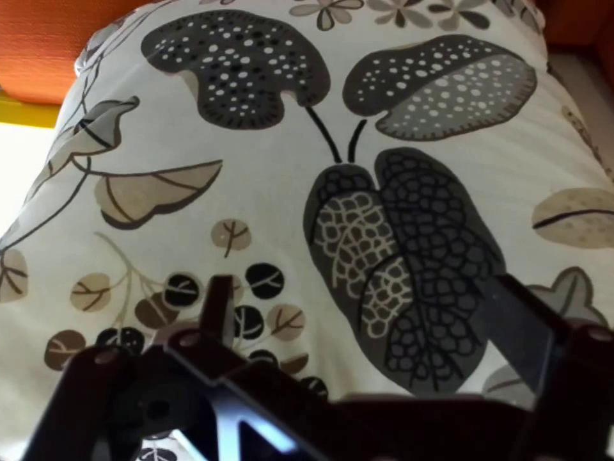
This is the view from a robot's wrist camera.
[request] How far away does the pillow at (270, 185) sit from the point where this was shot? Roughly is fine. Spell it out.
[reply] Twenty-seven centimetres
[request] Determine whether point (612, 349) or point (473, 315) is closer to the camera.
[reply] Point (612, 349)
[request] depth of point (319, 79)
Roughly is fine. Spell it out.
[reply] Thirty centimetres
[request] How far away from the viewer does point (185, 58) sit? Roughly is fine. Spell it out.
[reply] Thirty-one centimetres
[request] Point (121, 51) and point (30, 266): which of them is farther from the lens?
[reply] Point (121, 51)
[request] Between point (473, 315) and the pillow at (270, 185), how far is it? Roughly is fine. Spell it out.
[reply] Thirteen centimetres
